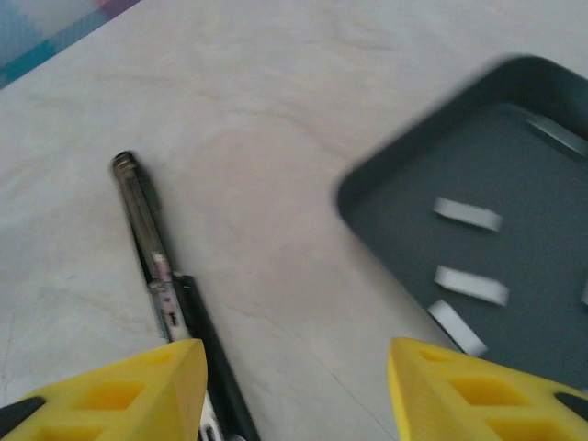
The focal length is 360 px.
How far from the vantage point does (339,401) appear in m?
0.228

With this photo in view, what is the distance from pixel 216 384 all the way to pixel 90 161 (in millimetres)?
276

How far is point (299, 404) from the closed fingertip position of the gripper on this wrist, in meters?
0.163

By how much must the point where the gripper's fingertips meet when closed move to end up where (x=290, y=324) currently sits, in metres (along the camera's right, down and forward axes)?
(-0.001, 0.038, 0.164)

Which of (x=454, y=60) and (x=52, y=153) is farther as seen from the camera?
(x=52, y=153)

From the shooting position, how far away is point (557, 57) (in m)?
0.294

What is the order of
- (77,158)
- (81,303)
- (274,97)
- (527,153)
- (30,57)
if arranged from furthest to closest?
1. (30,57)
2. (77,158)
3. (274,97)
4. (81,303)
5. (527,153)

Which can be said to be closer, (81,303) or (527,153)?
(527,153)

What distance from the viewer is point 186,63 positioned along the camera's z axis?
41.0 cm

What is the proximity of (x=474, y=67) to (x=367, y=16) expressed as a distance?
12.7 centimetres

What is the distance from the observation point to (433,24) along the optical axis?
34.3 cm

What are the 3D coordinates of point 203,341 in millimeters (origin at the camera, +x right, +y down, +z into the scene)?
(-61, 84, 254)

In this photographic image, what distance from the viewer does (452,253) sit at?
9.69 inches

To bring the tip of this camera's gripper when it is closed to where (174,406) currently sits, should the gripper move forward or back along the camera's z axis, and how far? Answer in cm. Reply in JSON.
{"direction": "back", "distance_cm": 2.2}

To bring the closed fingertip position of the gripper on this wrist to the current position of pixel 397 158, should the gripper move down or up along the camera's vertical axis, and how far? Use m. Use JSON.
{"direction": "up", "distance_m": 0.082}

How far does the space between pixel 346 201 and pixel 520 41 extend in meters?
0.218

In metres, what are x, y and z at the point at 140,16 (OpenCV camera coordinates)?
(-0.200, -0.275, 0.478)

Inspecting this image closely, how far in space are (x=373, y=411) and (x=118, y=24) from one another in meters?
0.543

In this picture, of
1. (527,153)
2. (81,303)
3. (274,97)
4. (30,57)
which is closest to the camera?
(527,153)

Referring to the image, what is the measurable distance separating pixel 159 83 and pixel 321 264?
290 millimetres

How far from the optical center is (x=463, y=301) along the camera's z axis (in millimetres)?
232

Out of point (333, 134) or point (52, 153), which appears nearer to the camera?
point (333, 134)

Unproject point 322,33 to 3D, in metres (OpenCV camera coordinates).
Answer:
(0.034, -0.197, 0.375)

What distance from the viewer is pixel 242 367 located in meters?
0.252

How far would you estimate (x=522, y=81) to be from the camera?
0.266 metres

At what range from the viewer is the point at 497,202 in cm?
25.4

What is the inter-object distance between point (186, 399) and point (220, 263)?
0.215 meters
